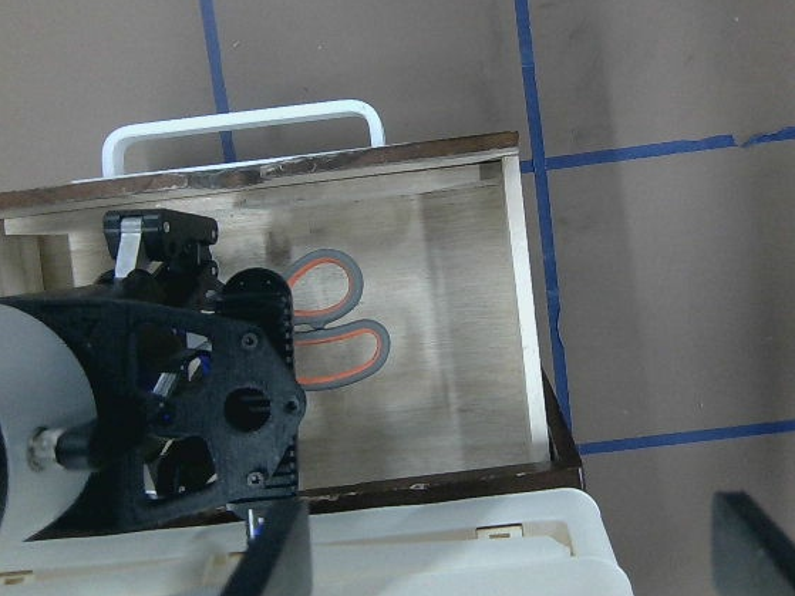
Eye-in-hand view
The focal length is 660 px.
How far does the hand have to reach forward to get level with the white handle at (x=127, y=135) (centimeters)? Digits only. 24.6
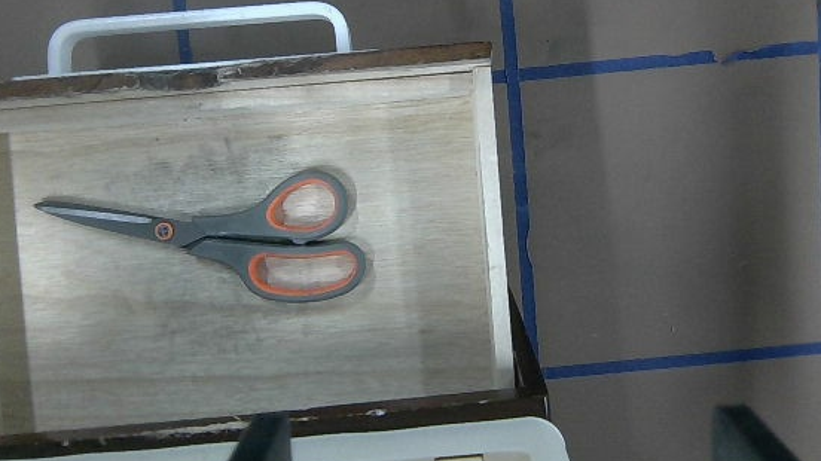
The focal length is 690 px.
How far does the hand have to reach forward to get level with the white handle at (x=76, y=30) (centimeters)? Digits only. 24.1
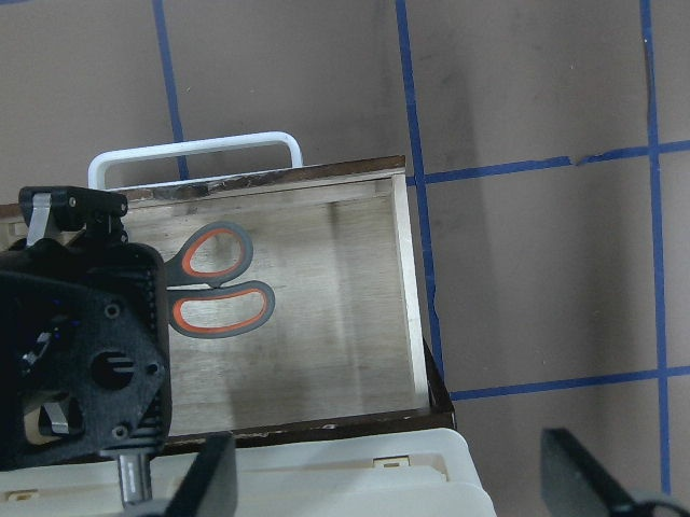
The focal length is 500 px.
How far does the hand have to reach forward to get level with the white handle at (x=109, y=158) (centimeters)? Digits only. 24.6
